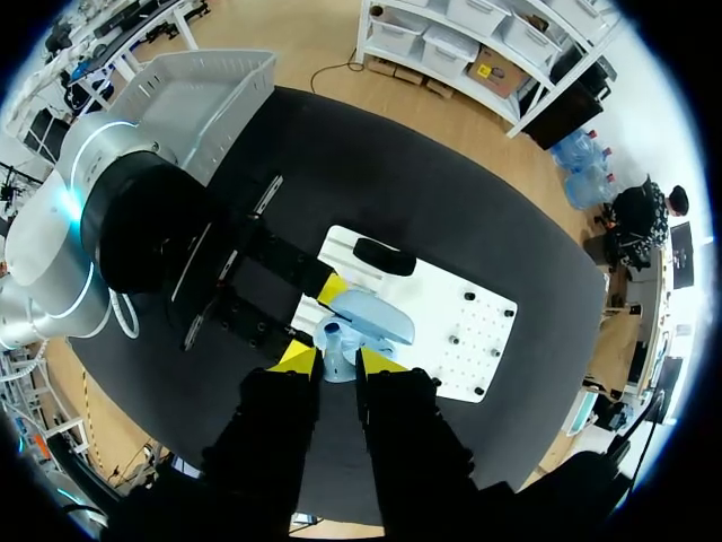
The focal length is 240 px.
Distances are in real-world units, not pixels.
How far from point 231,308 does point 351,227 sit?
0.192 metres

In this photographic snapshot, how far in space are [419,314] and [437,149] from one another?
0.792 ft

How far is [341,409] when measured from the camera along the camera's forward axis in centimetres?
26.6

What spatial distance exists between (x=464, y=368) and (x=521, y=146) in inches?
67.04

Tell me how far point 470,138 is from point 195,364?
1592 mm

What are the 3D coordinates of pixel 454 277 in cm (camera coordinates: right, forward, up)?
(13.8, 28.6, -1.8)

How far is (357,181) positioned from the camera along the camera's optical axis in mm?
299

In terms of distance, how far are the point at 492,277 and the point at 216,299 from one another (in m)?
0.334

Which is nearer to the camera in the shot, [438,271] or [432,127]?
[438,271]

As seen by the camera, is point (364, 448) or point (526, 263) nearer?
point (364, 448)

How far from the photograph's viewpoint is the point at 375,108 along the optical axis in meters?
1.145

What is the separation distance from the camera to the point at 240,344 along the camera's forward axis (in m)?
0.265

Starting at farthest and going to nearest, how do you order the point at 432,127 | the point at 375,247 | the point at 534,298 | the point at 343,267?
the point at 432,127 > the point at 534,298 > the point at 343,267 > the point at 375,247

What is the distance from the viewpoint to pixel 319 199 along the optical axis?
29.3 cm

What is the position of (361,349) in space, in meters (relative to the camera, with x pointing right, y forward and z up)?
(0.007, 0.108, -0.041)

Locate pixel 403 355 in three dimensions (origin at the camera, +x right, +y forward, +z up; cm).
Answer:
(6.9, 27.2, -11.2)

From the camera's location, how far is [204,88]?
0.307m

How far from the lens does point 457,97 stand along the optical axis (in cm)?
119.4

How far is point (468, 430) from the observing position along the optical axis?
26.9 centimetres

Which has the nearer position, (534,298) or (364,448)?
(364,448)

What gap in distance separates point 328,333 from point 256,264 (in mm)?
184

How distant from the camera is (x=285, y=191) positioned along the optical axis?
0.291m

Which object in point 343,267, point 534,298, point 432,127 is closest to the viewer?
point 343,267
